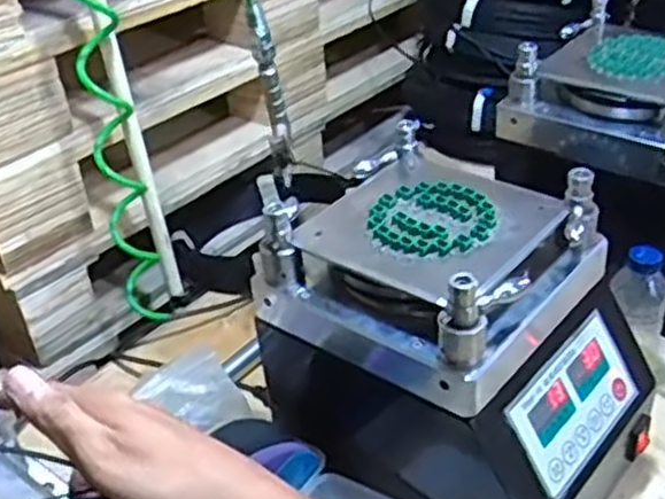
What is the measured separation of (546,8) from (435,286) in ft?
2.364

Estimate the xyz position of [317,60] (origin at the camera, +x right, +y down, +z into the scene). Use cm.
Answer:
(-2.2, -28.5, 125.6)

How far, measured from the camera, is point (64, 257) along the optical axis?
101.6cm

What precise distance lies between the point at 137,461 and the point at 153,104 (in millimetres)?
718

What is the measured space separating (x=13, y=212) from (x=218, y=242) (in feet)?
1.140

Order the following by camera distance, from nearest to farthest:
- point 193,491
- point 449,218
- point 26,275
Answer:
point 193,491 → point 449,218 → point 26,275

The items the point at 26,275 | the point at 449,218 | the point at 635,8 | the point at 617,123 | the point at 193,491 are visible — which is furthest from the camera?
the point at 635,8

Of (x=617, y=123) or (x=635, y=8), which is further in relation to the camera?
(x=635, y=8)

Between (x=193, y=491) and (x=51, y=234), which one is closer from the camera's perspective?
(x=193, y=491)

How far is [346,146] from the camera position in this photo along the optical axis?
1.523 m

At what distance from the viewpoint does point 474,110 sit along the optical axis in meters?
1.237

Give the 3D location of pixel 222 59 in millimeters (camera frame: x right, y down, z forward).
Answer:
(-151, -262, 1151)

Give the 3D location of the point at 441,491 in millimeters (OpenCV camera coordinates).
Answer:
(97, 215, 730)

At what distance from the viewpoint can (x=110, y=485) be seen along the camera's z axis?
403 millimetres

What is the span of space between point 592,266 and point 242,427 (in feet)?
1.117

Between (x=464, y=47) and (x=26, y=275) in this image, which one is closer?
(x=26, y=275)

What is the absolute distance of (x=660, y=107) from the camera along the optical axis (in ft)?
2.713

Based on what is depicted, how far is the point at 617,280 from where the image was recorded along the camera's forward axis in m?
0.823

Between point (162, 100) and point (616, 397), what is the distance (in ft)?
2.186

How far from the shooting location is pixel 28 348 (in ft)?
3.346

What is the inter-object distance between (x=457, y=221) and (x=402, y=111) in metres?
0.855

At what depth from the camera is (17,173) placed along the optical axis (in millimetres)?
939

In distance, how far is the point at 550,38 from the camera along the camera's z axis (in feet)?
3.729
